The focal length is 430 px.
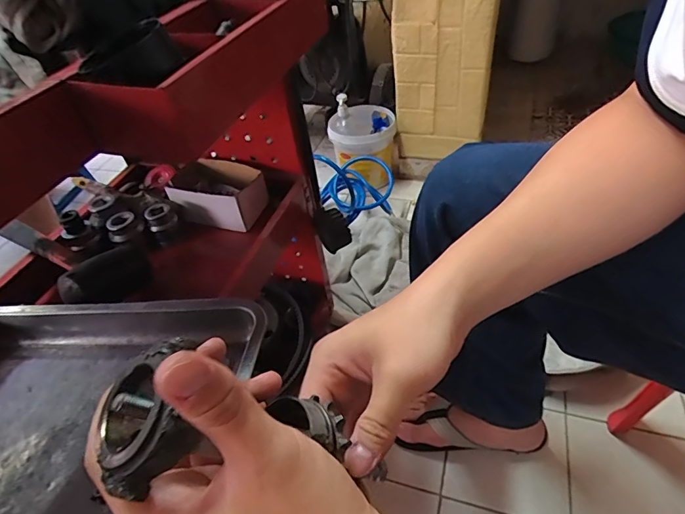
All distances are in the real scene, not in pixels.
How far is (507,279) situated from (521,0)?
1.735 m

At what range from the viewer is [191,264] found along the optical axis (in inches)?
26.48

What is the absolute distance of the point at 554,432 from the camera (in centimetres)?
78.7

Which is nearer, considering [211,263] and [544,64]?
[211,263]

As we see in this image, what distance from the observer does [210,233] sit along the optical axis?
706 mm

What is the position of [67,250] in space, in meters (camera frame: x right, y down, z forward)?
(-0.387, -0.010, 0.612)

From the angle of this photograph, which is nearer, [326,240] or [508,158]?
[508,158]

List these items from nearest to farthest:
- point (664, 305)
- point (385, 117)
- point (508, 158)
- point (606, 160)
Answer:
point (606, 160) → point (664, 305) → point (508, 158) → point (385, 117)

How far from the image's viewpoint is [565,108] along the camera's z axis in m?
1.443

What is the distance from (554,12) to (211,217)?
1.639m

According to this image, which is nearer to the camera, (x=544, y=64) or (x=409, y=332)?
(x=409, y=332)

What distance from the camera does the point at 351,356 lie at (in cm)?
27.1

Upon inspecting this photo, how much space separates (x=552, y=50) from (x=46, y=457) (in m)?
1.993

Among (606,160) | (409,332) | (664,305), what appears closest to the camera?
(409,332)

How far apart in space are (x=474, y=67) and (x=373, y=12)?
1.287 feet

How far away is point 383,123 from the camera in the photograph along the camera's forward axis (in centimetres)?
125.4

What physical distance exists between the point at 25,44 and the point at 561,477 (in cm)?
91.9

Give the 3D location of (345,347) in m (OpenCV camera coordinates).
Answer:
(0.002, 0.057, 0.273)

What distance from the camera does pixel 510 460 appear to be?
29.54 inches

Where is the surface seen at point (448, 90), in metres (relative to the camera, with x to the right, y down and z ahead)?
(0.280, -0.442, 1.150)

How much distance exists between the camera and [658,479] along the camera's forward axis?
0.720m

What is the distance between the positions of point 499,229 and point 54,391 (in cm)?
47.8

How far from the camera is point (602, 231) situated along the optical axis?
32.1cm
